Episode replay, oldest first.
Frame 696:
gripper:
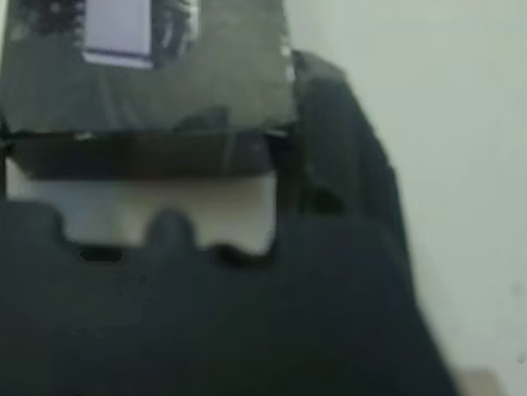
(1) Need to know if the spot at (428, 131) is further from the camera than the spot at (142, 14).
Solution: Yes
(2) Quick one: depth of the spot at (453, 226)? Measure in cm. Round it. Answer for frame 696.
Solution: 13 cm
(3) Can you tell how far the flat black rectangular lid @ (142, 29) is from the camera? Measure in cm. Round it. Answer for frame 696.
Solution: 9 cm
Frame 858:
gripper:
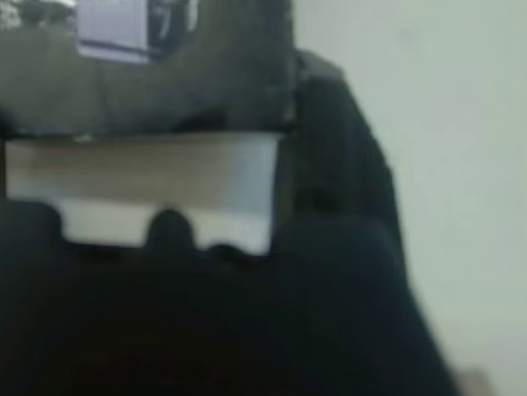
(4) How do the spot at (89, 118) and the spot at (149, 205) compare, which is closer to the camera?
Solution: The spot at (89, 118)
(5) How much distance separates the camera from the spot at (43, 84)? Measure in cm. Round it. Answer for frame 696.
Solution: 8 cm
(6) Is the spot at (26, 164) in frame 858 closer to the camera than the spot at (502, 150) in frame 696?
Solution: Yes
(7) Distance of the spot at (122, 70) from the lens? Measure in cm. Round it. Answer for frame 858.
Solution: 8 cm
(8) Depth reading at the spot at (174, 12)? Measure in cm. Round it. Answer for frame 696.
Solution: 9 cm
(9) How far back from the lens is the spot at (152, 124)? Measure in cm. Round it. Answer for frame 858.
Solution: 8 cm
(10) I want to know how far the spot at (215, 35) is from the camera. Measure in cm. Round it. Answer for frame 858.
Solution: 9 cm
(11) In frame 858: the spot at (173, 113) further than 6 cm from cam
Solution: Yes
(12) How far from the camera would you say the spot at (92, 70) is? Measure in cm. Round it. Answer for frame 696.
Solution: 8 cm
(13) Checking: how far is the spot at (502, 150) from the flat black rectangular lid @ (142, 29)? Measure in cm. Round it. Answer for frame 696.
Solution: 9 cm
